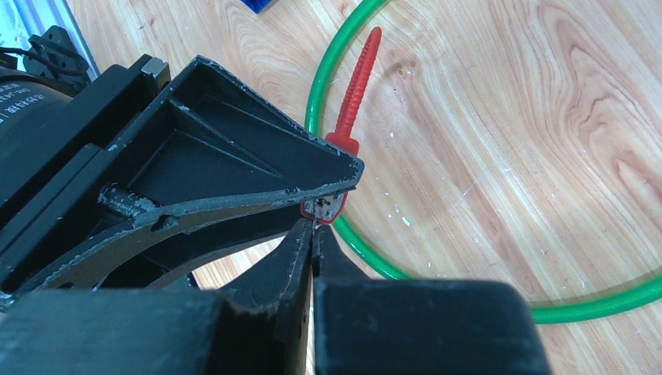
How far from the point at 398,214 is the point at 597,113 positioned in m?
0.15

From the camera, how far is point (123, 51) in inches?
14.50

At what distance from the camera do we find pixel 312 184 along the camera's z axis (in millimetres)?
138

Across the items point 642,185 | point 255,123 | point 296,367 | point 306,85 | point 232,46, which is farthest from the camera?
point 232,46

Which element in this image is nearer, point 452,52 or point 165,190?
point 165,190

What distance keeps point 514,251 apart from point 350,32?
8.40 inches

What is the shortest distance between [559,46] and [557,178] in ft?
0.30

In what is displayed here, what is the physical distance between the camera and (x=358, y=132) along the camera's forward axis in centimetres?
28.9

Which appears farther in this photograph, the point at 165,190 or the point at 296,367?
the point at 165,190

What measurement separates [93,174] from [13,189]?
0.02 meters

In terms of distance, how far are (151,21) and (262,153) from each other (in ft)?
1.03

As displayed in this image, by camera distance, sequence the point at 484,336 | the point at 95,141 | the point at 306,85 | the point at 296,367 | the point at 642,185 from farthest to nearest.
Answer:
the point at 306,85 → the point at 642,185 → the point at 95,141 → the point at 296,367 → the point at 484,336

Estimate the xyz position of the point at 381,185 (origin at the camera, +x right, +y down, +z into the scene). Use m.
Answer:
(0.041, -0.002, 0.285)

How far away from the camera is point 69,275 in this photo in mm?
94

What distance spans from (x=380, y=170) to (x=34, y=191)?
0.738 ft

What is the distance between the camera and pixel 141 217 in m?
0.10

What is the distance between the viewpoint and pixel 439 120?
0.27m

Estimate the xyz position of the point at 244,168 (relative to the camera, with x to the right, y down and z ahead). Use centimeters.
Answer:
(-3.3, -0.7, 13.3)

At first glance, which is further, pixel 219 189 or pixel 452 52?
pixel 452 52

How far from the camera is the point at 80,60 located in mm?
377

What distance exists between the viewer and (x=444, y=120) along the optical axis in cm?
26.8

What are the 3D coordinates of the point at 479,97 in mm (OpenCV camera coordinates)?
(112, -68, 260)

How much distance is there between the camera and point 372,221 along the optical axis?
0.29 meters
